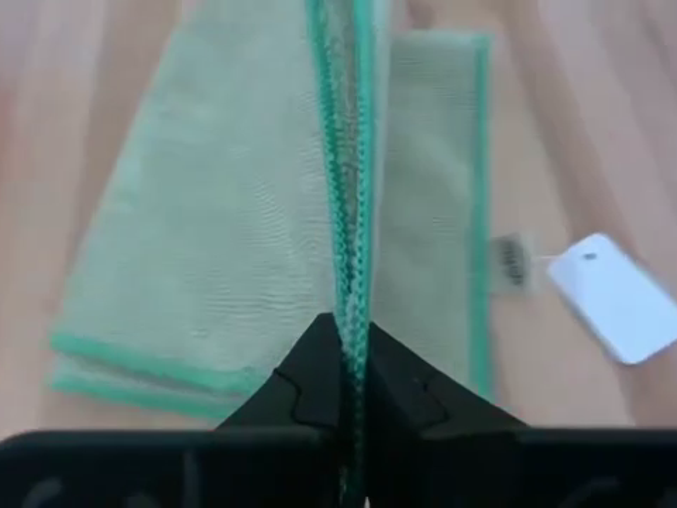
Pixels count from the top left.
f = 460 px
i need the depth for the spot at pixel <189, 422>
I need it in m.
~0.182 m
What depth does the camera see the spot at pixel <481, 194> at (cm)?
~21.8 cm
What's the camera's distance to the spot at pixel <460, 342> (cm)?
~19.2 cm
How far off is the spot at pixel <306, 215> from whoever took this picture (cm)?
~21.1 cm
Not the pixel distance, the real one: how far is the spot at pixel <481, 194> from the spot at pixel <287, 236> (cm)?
~9.2 cm
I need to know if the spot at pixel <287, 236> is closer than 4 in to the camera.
no
